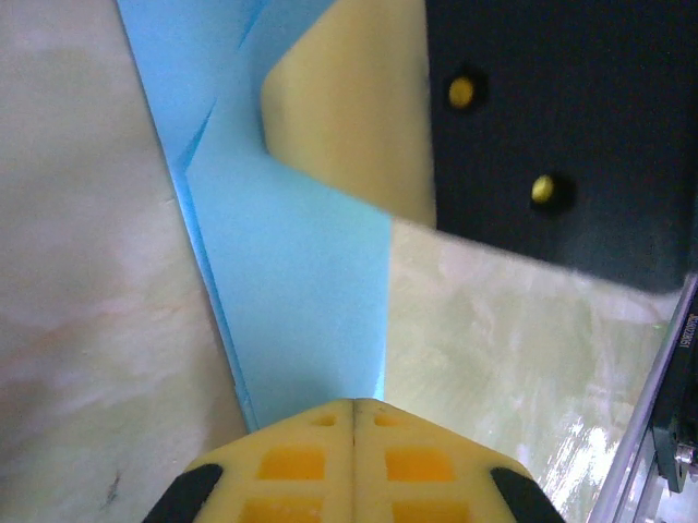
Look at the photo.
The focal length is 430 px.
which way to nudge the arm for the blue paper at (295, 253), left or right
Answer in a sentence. In the photo, the blue paper at (295, 253) is found to the left of the gripper.
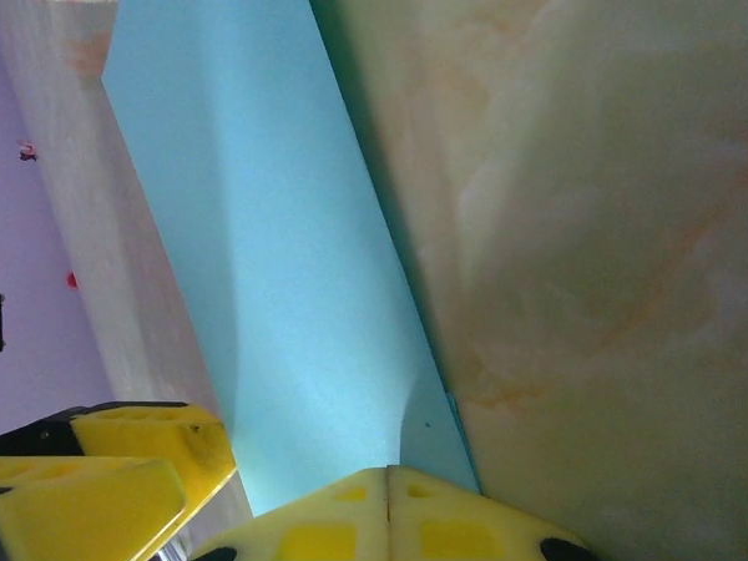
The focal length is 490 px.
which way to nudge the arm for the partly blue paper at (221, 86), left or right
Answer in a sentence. In the photo, the partly blue paper at (221, 86) is found to the left of the gripper.
